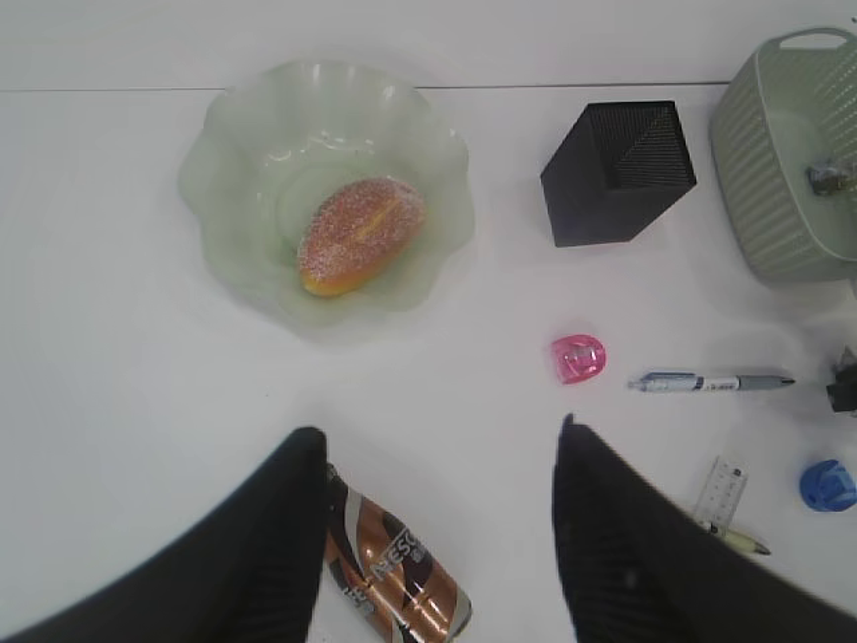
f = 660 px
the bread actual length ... 11.0 centimeters
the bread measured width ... 6.4 centimeters
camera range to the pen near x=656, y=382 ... 53.5 centimeters
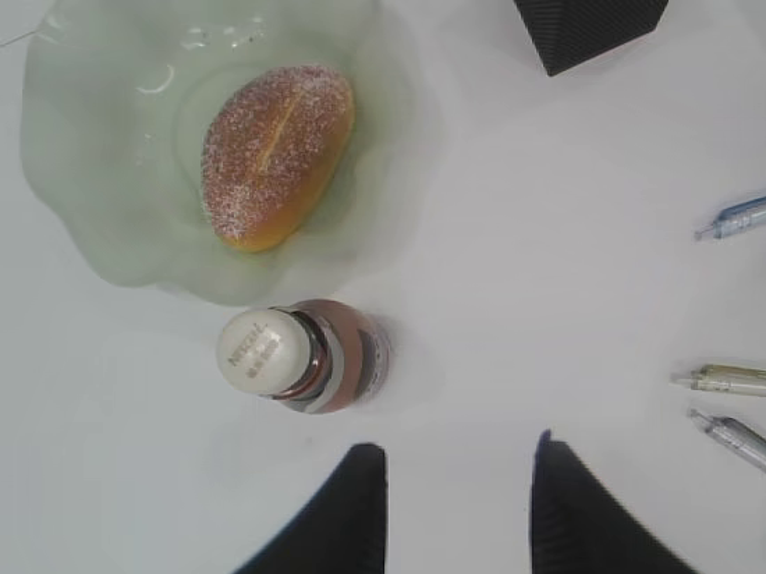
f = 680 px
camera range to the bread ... 36.2 centimeters
